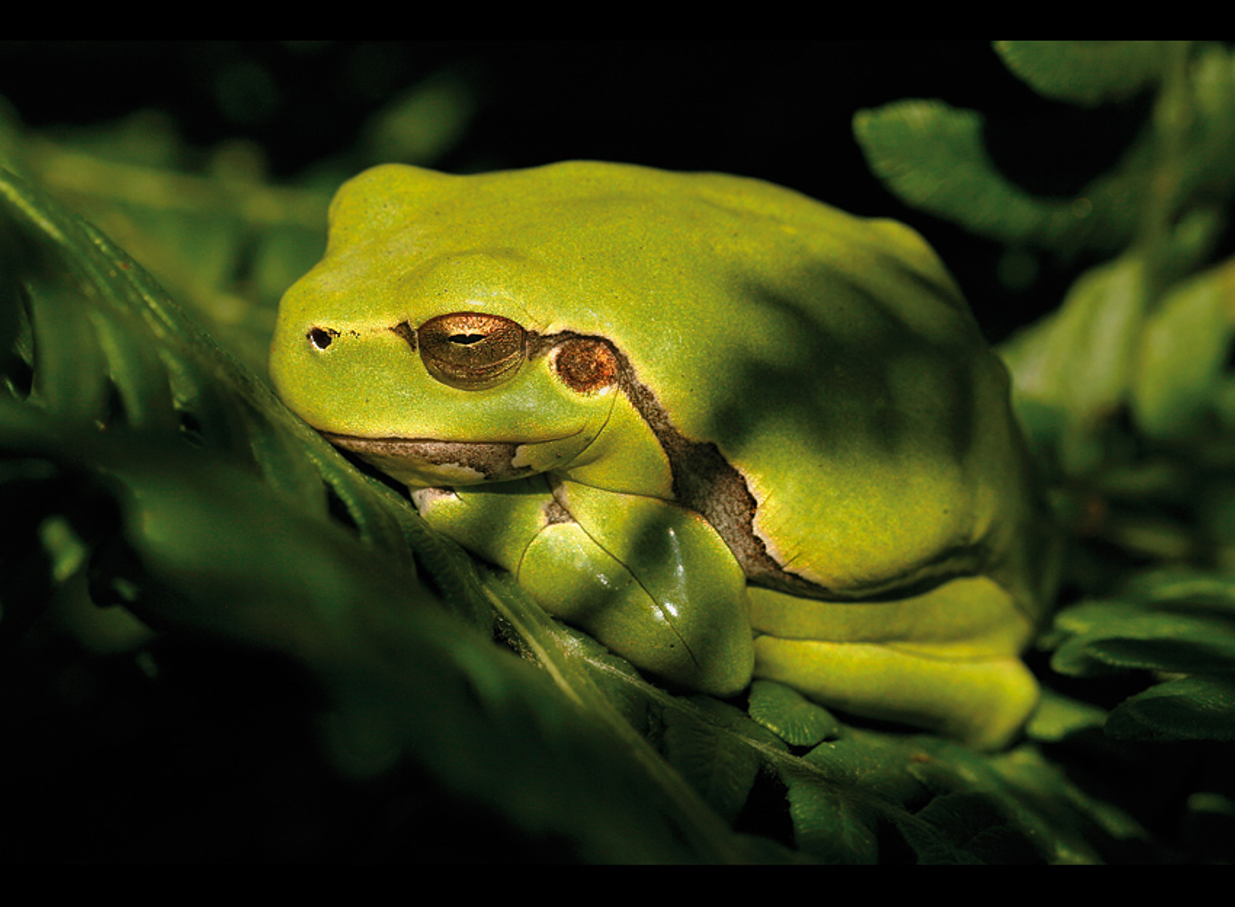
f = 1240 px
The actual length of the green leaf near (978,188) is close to 18mm.
